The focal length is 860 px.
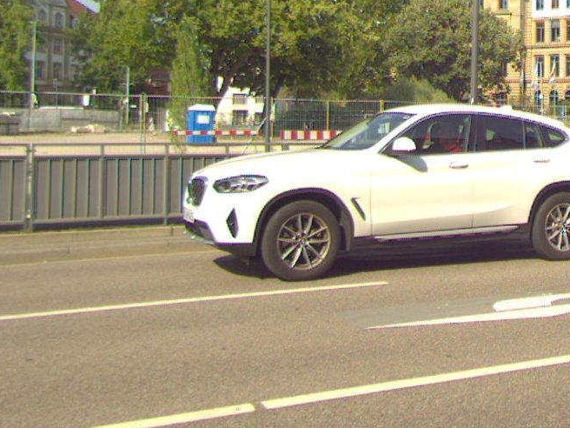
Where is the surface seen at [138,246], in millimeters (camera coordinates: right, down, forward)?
(-1531, 311, 10297)

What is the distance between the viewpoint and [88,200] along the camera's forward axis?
1070 cm

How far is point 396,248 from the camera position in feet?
31.7

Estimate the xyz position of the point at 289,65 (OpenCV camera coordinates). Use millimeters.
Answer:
(348, -10622, 65584)

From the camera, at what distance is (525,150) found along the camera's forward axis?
28.7 feet

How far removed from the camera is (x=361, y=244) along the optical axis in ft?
27.2

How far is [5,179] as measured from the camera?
10457 millimetres

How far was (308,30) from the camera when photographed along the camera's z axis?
62.5 meters

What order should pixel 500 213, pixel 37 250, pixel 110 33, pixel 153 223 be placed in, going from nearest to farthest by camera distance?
pixel 500 213
pixel 37 250
pixel 153 223
pixel 110 33

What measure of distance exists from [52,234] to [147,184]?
1.11m

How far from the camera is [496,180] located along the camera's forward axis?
8607mm

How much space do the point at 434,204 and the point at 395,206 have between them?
0.41 metres

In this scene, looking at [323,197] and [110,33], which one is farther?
[110,33]

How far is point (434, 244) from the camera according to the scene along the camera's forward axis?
985 cm

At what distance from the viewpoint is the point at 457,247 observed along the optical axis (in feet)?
31.7

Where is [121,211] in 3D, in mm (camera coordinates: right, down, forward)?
(-1819, -55, 10875)

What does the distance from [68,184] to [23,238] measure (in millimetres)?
749

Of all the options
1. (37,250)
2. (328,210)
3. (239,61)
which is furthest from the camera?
(239,61)

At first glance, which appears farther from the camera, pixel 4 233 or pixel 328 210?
pixel 4 233

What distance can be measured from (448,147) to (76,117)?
7453 cm

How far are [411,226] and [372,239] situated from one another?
455 millimetres

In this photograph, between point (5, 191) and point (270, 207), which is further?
point (5, 191)

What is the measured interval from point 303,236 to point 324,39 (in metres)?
57.4
